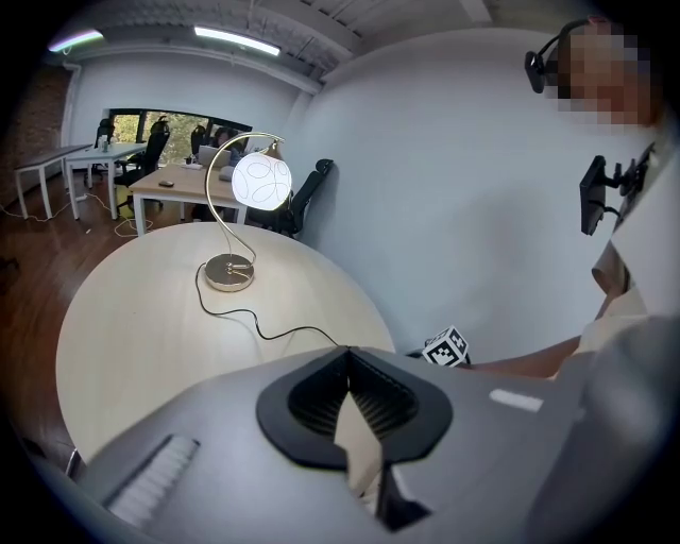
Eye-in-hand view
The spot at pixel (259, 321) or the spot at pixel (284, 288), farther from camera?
spot at pixel (284, 288)
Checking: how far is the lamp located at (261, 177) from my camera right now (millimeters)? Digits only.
271
